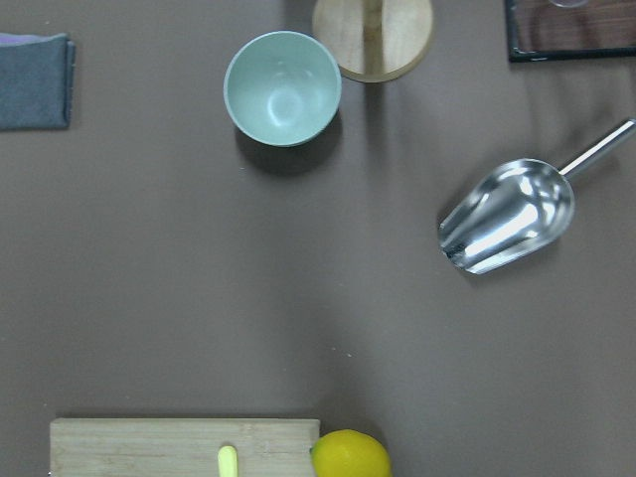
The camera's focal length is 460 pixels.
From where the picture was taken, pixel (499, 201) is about 0.512 m away.
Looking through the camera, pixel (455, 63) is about 0.563 m away.
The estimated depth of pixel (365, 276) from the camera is 0.552 m.
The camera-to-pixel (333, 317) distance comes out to 0.552 m.
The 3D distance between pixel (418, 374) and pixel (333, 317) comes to 0.119 m.
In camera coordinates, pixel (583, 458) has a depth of 0.511 m.
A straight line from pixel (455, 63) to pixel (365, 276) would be 0.284 m long.
